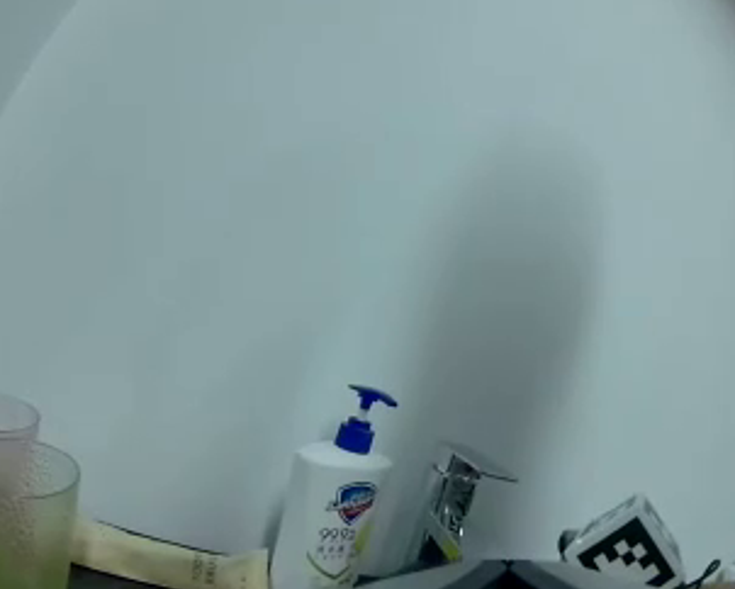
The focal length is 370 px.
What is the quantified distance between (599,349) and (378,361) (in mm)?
300

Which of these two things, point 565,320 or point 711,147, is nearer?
point 565,320

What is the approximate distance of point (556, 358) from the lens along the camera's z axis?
1.342 feet

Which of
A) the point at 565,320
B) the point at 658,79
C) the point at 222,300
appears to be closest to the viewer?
the point at 222,300

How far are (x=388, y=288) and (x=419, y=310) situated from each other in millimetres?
40

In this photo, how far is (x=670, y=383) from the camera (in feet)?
1.443

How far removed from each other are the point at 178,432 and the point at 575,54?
68.6 cm

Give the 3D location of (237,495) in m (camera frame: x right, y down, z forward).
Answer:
(-0.139, 0.188, 0.340)

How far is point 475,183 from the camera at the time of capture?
1.349 ft

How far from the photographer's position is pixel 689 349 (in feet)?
1.488

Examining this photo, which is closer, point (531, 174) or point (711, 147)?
point (531, 174)

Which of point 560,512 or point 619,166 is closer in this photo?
point 560,512

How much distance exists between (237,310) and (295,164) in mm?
149

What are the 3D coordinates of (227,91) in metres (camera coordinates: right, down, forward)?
(-0.147, -0.202, 0.373)

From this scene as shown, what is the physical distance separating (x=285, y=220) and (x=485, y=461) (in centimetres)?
29.4

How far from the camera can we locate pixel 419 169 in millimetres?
402

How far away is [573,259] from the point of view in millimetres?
425

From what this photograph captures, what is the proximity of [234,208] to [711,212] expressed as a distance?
0.754m

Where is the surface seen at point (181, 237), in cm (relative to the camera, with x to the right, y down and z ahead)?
(-17.3, -5.6, 35.7)

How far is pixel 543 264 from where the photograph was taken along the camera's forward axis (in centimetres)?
41.8

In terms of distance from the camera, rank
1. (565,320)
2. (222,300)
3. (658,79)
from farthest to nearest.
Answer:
(658,79), (565,320), (222,300)

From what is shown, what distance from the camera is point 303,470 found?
28.1 cm

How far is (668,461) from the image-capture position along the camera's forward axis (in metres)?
0.430
